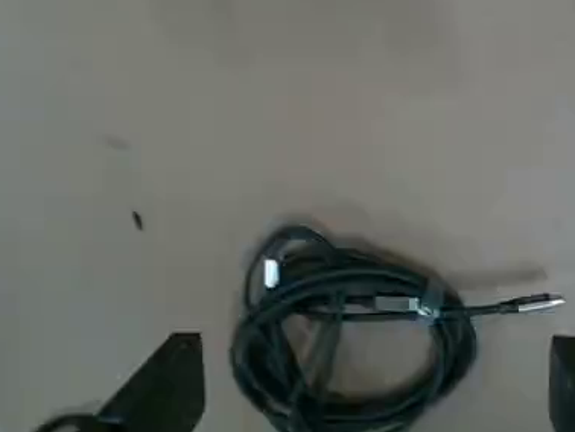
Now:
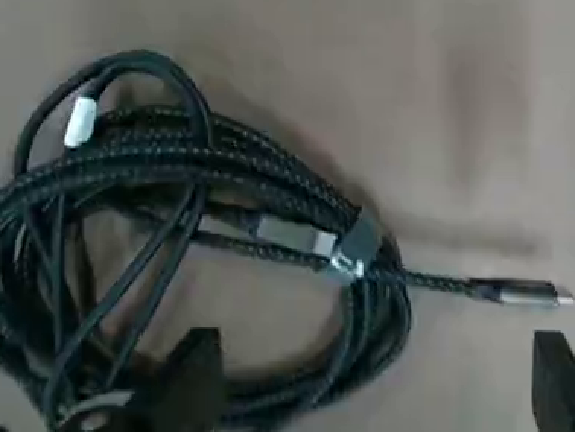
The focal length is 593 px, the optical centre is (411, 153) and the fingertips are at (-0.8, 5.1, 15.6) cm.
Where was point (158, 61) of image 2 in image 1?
[302, 230]
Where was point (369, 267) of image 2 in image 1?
[441, 311]
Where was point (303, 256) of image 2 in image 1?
[404, 314]
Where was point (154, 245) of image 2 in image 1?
[324, 329]
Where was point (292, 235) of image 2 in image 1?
[395, 303]
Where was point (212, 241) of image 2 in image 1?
[353, 317]
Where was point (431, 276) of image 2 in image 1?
[479, 307]
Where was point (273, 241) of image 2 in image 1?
[385, 309]
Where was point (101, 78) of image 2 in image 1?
[274, 246]
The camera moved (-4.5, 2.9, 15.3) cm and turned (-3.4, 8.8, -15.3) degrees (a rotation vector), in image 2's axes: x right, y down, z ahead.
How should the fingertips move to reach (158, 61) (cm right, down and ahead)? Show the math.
Same point in image 1: (302, 230)
Lens distortion: small
With the camera's turn undone = (302, 230) rotated by (3.4, -8.8, 15.3) degrees = (193, 152)
Disparity in y = 152 − 61 = 91 px
Pixels from centre = 152 − 153 = -1 px
Depth = (focal length × move down − pixels from centre × move ahead) ÷ disparity = (593 × 2.9 − (-1) × 15.3) ÷ 91 = (1719.7 − (-15.3)) ÷ 91 = 1735 ÷ 91 = 19.1 cm
Right of the camera = (x − centre x) × depth ÷ focal length = (158 − 411) × 19.1 ÷ 593 = -8.1 cm
Down from the camera = (y − centre y) × depth ÷ focal length = (61 − 153) × 19.1 ÷ 593 = -3.0 cm
From the fingertips = (right, down, depth) − fingertips = (-8.1, -3.0, 19.1) − (-0.8, 5.1, 15.6) = (-7.3, -8.1, 3.5) cm
Between the fingers? no
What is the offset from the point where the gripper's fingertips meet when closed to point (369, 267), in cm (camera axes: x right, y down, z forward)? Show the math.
Same point in image 1: (441, 311)
Lens distortion: small
With the camera's turn undone = (441, 311) rotated by (3.4, -8.8, 15.3) degrees = (313, 266)
Disparity in x = 313 − 369 = -56 px
Pixels from centre = 313 − 411 = -98 px
Depth = (focal length × move right − pixels from centre × move ahead) ÷ disparity = (593 × (-4.5) − (-98) × 15.3) ÷ (-56) = (-2668.5 − (-1499.4)) ÷ (-56) = -1169.1 ÷ (-56) = 20.9 cm
Right of the camera = (x − centre x) × depth ÷ focal length = (369 − 411) × 20.9 ÷ 593 = -1.5 cm
Down from the camera = (y − centre y) × depth ÷ focal length = (267 − 153) × 20.9 ÷ 593 = 4.0 cm
From the fingertips = (right, down, depth) − fingertips = (-1.5, 4.0, 20.9) − (-0.8, 5.1, 15.6) = (-0.7, -1.1, 5.3) cm
Between the fingers? no
